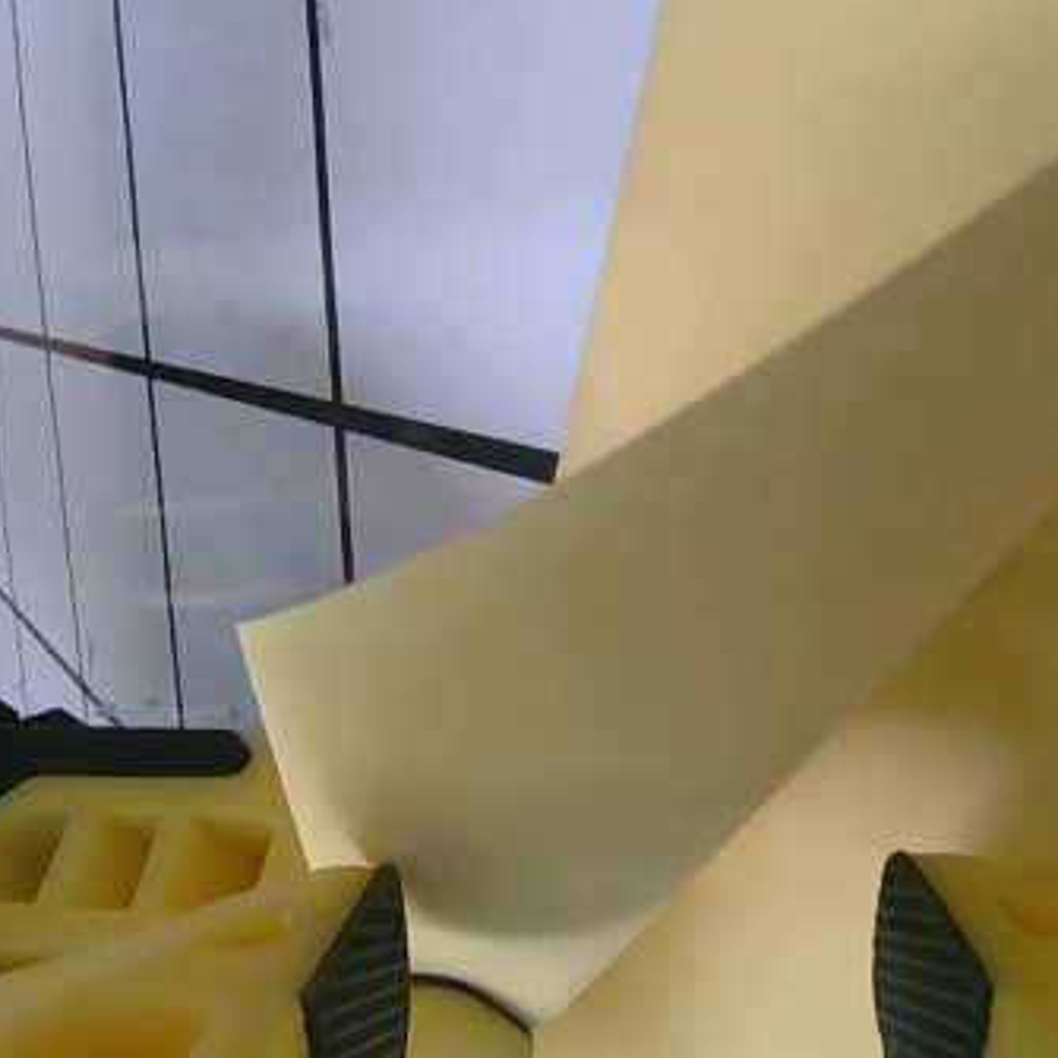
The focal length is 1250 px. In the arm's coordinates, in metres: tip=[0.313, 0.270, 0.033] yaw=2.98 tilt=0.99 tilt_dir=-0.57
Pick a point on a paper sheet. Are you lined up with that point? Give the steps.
Paper sheet: at (538, 718)
Going straight down, the gripper lands at: (663, 919)
Error right in the picture ≈ -0.001 m
Error up in the picture ≈ 0.017 m
Picture right, in the arm's axes = (cos(yaw), sin(yaw)) = (cos(2.98), sin(2.98)) = (-0.987, 0.161)
Picture up, in the arm's axes = (-sin(yaw), cos(yaw)) = (-0.161, -0.987)
Move = error right * picture right + error up * picture up = -0.001 * (-0.987, 0.161) + 0.017 * (-0.161, -0.987) = (-0.002, -0.017) m
Goal = tip + move = (0.313, 0.270) + (-0.002, -0.017) = (0.311, 0.253) m
Length of the move = sqrt((-0.002)^2 + (-0.017)^2) = 0.017 m
Lined up (within 0.02 m)? 0.017 < 0.02, so yes
